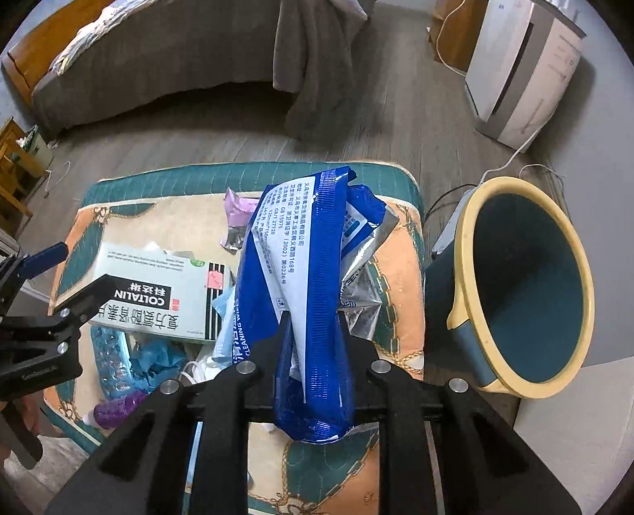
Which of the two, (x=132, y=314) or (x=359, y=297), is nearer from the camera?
(x=359, y=297)

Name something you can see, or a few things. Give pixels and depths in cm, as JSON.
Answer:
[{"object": "blue wipes pack", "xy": [300, 287], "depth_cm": 11.0}, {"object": "bin", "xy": [525, 287], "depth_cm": 31.8}, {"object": "mat", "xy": [251, 172], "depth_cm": 26.8}]

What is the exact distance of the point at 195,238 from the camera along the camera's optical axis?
9.83 inches

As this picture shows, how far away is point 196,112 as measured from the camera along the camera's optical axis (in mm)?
708

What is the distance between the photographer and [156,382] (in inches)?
6.51

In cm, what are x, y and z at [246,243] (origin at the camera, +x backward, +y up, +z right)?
(-13.8, 0.8, -4.0)

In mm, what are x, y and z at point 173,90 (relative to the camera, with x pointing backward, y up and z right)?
(-579, 545, -463)

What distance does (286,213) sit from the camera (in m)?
0.12

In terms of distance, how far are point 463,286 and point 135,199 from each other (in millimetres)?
393

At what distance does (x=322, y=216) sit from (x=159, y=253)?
156mm

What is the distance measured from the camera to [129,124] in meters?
0.73

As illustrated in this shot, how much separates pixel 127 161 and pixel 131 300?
2.615ft

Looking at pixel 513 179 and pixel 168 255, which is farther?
pixel 513 179

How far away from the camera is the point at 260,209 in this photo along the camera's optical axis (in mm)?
133

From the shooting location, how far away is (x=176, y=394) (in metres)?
0.06

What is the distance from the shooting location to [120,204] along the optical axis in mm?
268

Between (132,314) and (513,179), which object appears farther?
(513,179)

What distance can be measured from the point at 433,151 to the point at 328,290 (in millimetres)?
678
